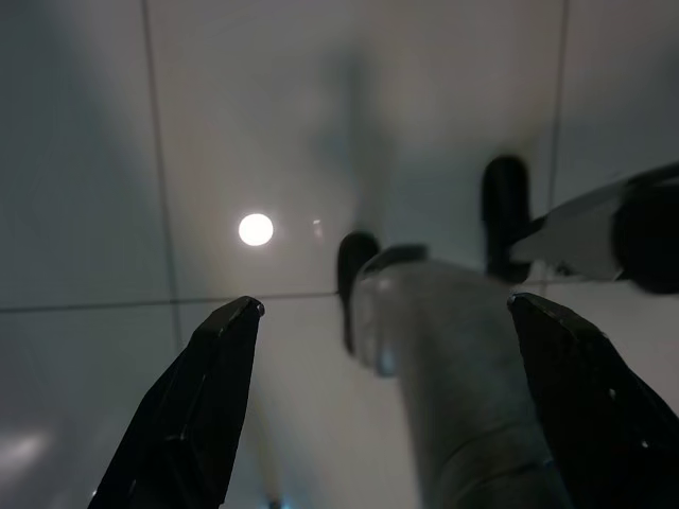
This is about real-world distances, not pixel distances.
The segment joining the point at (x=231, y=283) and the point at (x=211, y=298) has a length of 0.036 metres.
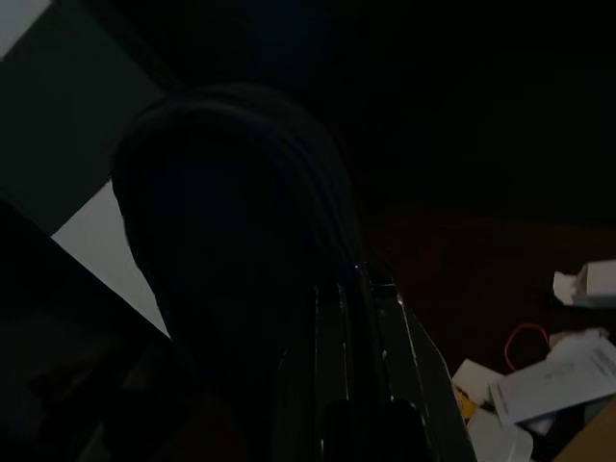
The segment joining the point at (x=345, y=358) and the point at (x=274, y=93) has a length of 0.069 metres.
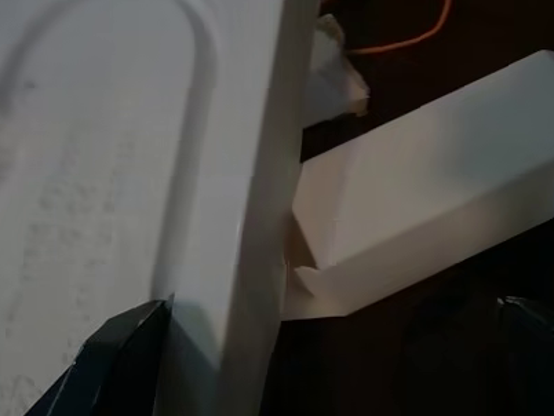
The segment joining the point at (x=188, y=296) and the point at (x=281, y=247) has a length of 0.031 metres.
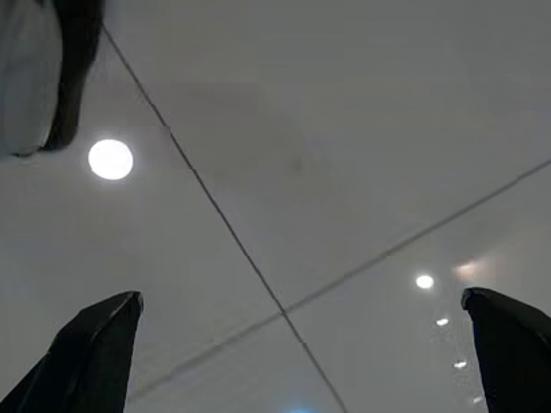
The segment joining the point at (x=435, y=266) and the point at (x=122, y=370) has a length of 0.698 metres.
